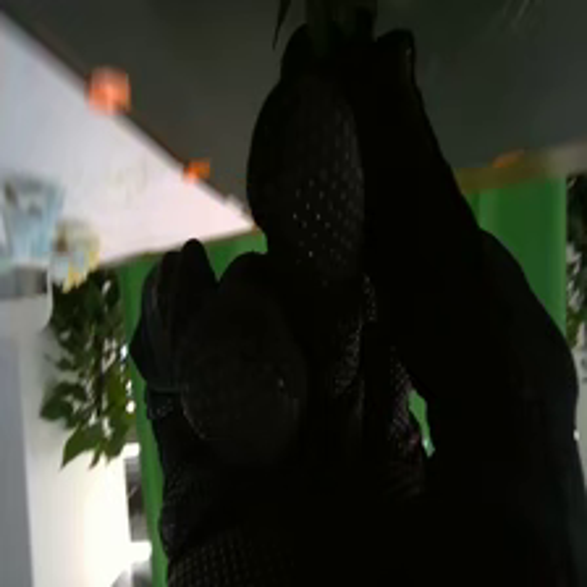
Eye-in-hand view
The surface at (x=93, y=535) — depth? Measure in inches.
Roughly 113.8in

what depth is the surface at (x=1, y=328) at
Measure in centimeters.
Roughly 216.9cm

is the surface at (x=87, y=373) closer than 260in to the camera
Yes

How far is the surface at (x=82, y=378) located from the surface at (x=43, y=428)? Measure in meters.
Roughly 0.336m

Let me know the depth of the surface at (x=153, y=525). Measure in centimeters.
Roughly 137.5cm

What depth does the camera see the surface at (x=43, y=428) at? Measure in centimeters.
Roughly 244.5cm

